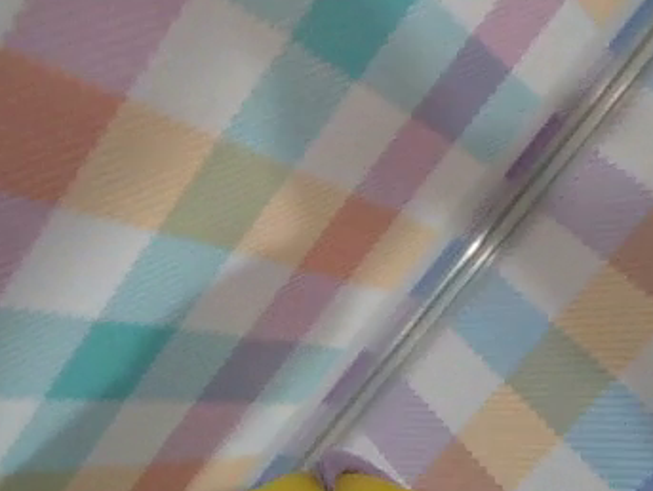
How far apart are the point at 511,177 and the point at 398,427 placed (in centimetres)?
32.9

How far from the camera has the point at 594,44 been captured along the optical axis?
2.511ft

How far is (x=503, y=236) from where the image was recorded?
0.85 meters

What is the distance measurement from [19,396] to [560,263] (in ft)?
1.86

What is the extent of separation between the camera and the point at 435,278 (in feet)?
2.86

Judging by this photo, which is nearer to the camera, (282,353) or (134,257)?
(134,257)

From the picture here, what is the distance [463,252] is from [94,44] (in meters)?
0.54

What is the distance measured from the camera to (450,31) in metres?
0.62

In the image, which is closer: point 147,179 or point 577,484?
point 147,179

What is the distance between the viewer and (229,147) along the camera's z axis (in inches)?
21.67

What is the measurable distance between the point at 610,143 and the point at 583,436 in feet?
1.04

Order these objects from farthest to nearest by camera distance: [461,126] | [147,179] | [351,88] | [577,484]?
[577,484], [461,126], [351,88], [147,179]

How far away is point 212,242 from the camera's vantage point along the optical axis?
608mm

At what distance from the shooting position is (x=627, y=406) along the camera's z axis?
2.516 ft

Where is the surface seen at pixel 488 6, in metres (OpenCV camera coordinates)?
(0.136, -0.201, 0.625)

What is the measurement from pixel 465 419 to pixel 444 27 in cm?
46.3

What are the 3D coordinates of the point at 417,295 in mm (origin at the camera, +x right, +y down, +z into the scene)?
(107, 59, 879)

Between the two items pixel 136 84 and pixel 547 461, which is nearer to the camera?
pixel 136 84

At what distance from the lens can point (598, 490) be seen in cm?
77.0

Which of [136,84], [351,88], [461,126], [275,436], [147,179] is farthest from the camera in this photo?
[275,436]

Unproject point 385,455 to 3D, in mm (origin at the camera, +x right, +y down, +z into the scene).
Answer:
(72, 257, 918)

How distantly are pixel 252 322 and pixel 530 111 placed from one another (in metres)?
0.36

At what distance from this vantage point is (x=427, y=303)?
88.4 cm
